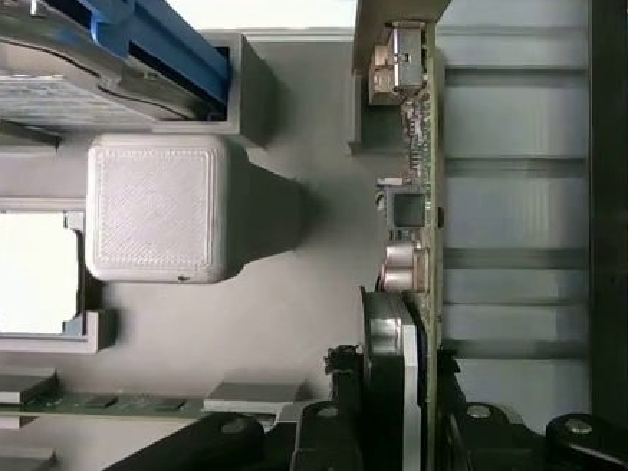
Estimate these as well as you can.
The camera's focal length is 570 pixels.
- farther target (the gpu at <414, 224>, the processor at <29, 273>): the processor
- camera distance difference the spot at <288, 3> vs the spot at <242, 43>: 4.3 centimetres
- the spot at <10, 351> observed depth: 26.4 centimetres
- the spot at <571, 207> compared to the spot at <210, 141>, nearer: the spot at <210, 141>
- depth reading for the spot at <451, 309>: 24.7 centimetres
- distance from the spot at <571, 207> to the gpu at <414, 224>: 13.3 centimetres
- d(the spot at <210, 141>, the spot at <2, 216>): 18.0 centimetres
